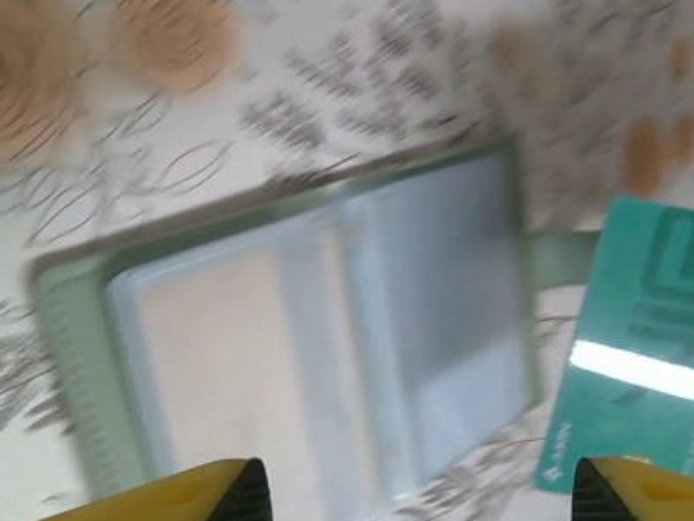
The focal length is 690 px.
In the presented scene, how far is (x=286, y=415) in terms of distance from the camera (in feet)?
0.60

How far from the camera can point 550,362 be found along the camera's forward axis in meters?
0.27

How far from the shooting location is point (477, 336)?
23.0 cm

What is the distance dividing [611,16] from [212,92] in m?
0.18

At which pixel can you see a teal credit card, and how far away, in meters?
(686, 336), 0.172 meters

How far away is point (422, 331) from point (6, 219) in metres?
0.12

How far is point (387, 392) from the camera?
0.20m

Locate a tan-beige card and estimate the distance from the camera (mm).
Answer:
[200,343], 168 mm

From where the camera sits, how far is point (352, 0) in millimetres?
188

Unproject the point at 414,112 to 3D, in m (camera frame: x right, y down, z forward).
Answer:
(0.021, -0.045, 0.208)

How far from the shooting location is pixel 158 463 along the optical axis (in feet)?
0.55

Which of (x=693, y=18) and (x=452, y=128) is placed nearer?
(x=452, y=128)

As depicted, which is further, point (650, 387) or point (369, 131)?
point (369, 131)

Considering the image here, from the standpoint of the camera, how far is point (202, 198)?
169mm

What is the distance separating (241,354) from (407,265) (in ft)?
0.19

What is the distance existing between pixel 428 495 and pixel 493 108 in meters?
0.13

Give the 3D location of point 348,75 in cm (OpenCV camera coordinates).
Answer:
(0.1, -5.2, 19.1)

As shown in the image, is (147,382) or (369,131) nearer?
(147,382)

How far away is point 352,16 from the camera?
0.19 metres
